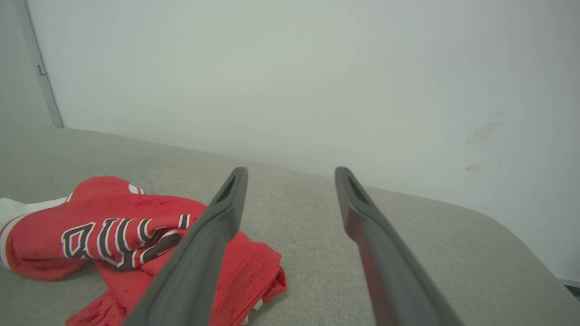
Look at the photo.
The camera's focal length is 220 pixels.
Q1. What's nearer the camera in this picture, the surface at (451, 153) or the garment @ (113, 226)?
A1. garment @ (113, 226)

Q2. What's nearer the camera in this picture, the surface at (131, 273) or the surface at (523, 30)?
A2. surface at (131, 273)

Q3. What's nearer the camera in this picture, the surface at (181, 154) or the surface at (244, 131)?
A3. surface at (181, 154)

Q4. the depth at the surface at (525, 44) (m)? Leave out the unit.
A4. 0.445

